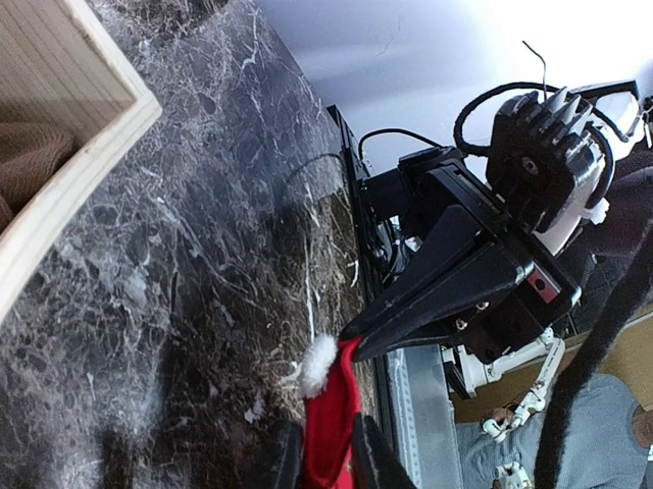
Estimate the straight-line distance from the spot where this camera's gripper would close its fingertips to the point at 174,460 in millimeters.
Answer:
57

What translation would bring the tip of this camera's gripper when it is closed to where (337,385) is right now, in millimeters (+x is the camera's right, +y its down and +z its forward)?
(5, -3, 26)

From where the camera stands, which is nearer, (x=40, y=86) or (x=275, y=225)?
(x=40, y=86)

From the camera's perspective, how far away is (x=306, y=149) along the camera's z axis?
0.353m

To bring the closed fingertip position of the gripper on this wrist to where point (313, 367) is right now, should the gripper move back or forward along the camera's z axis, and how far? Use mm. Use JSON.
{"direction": "forward", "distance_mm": 29}

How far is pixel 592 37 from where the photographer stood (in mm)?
442

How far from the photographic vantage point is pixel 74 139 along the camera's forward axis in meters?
0.069

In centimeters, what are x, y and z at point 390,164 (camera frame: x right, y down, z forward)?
(14.3, -16.1, 67.0)

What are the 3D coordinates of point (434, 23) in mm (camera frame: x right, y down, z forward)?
(189, -362, 470)

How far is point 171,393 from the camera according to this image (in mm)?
111

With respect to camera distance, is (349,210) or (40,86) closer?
(40,86)

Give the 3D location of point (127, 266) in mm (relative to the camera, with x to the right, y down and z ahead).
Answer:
(-68, 7, 112)

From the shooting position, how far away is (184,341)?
12.6cm

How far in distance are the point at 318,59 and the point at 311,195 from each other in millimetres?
320

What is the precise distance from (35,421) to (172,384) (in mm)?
55

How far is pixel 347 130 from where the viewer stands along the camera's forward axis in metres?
0.600

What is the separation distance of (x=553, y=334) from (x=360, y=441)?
1.137m

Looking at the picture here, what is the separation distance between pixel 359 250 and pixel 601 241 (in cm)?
27.7

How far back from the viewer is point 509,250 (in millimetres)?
139

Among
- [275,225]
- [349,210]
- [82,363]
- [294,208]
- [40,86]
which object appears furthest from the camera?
[349,210]

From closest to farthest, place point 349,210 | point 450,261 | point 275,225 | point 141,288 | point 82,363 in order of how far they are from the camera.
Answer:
point 82,363, point 141,288, point 450,261, point 275,225, point 349,210

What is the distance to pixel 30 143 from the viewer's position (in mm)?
61

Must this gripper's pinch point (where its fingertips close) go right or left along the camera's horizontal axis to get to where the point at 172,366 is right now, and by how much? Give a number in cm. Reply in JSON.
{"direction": "left", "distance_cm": 5.5}

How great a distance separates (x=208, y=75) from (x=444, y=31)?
0.459 m

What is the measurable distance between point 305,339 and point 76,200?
18.5 centimetres

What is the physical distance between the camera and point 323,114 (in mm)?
487
